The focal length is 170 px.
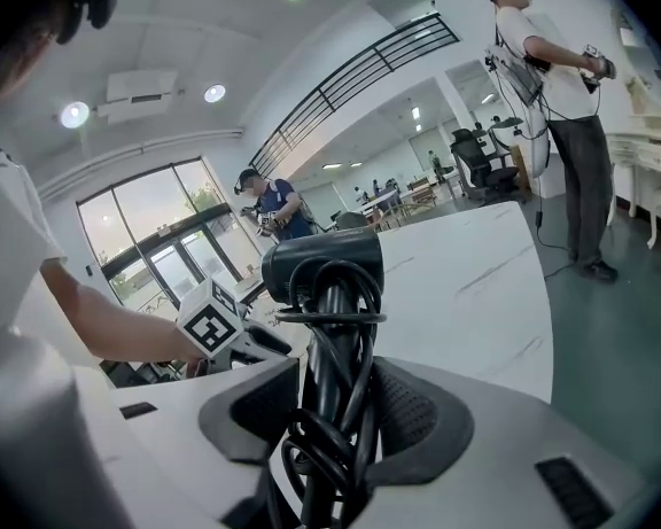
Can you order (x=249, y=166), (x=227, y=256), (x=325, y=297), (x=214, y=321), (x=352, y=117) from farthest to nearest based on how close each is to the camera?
(x=249, y=166)
(x=227, y=256)
(x=352, y=117)
(x=214, y=321)
(x=325, y=297)

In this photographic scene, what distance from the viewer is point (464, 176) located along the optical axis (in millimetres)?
2345

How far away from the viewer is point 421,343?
195 millimetres

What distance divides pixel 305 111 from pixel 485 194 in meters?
4.311

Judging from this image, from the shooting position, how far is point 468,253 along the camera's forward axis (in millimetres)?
284

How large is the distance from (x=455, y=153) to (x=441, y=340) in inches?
134.99

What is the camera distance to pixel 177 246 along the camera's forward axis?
3.325 m

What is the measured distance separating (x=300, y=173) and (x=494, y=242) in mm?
5473

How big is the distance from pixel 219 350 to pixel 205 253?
4712 millimetres

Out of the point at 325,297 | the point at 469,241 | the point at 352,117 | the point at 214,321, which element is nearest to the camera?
the point at 325,297

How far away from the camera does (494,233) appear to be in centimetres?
27.8

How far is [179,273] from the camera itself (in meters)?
3.278

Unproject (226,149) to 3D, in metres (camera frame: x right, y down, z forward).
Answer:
(-3.293, -3.639, 4.506)

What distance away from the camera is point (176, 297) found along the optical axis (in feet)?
10.111

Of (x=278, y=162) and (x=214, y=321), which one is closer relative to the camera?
(x=214, y=321)

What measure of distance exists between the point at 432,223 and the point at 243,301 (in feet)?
4.580

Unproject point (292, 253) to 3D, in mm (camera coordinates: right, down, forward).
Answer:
(-28, -9, 126)

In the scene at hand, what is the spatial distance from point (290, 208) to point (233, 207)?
161.89 inches

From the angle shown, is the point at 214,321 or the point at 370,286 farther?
the point at 214,321

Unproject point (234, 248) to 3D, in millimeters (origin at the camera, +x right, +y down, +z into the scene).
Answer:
(-2632, -453, 4456)

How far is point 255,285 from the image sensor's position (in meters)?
1.535

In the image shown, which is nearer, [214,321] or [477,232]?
[214,321]

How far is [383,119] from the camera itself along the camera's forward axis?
3.520 metres
